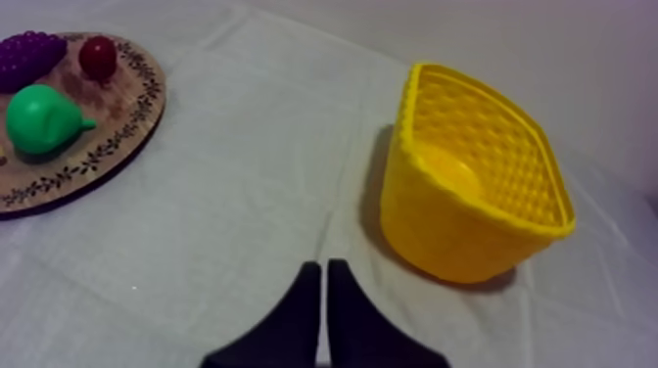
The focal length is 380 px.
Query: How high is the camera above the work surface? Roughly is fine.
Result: The camera is at 26cm.
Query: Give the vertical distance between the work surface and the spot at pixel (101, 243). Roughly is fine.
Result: Its height is 0cm.
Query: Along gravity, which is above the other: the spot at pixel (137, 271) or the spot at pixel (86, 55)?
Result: It's the spot at pixel (86, 55).
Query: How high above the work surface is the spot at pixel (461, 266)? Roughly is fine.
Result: Its height is 3cm.
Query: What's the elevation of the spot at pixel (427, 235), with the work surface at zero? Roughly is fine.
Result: It's 5cm up.
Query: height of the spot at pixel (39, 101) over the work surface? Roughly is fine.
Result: Its height is 6cm.
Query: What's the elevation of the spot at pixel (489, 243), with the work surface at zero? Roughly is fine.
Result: It's 7cm up.
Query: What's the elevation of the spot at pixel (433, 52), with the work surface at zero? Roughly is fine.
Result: It's 4cm up.
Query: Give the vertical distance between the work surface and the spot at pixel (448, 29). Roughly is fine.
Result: Its height is 9cm.
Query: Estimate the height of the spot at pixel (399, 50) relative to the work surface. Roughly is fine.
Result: It's 2cm up.
